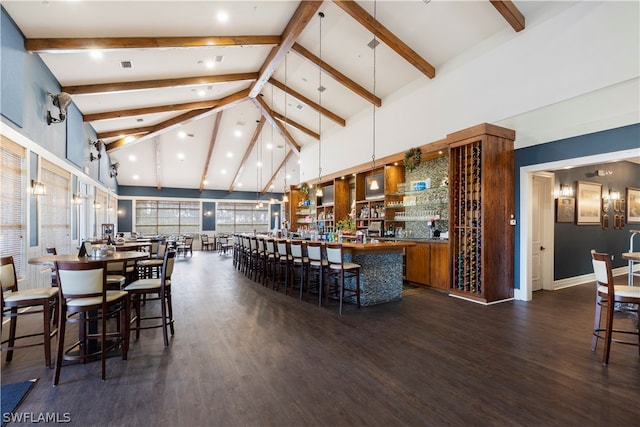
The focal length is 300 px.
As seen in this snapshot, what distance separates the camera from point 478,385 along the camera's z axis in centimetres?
243

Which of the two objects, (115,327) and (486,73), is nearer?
(115,327)

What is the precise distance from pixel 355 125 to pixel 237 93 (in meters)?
3.68

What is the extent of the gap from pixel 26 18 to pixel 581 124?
8.05m

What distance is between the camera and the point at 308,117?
10008 mm

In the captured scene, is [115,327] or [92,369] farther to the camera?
[115,327]

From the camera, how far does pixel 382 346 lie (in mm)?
3188

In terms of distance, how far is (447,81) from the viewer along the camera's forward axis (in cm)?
586

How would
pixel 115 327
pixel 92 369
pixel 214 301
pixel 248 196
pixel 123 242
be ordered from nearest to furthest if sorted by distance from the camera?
pixel 92 369
pixel 115 327
pixel 214 301
pixel 123 242
pixel 248 196

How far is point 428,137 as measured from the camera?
628 cm

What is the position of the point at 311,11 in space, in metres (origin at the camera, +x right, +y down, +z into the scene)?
(-0.14, -3.32, 4.88)

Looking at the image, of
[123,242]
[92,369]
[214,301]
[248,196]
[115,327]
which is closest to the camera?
[92,369]

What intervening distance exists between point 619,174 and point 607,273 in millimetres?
6370

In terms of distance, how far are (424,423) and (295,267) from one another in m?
4.85

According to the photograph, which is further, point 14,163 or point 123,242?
point 123,242

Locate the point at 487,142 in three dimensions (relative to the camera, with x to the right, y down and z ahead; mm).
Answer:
(2790, -1183, 4938)

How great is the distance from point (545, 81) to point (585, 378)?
3950mm

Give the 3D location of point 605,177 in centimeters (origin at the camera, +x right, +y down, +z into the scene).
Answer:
(667, -84, 693)

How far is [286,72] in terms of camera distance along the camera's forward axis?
7.89 meters

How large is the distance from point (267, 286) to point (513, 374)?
4.68 m

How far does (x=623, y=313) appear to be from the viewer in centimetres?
451

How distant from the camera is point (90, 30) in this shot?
14.3 ft

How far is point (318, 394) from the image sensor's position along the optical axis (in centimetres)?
230
